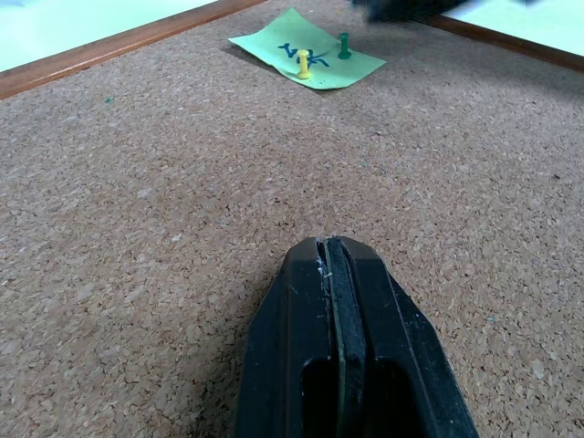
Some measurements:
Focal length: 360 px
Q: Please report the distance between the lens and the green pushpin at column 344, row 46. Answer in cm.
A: 20
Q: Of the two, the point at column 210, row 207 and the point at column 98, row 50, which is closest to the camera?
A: point at column 210, row 207
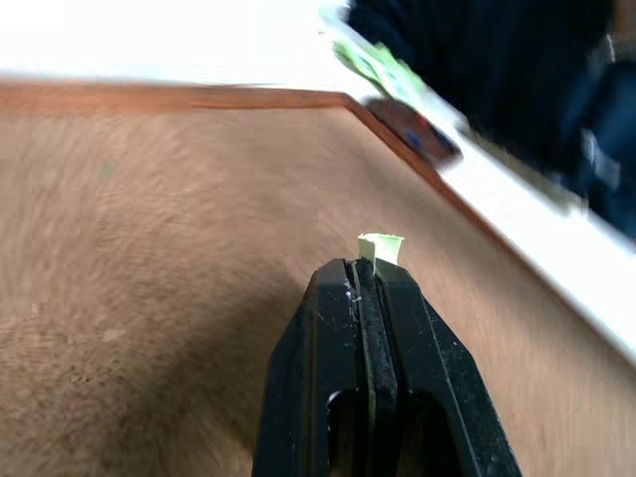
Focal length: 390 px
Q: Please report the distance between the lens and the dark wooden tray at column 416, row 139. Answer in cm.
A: 34
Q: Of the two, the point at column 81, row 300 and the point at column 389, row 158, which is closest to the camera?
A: point at column 81, row 300
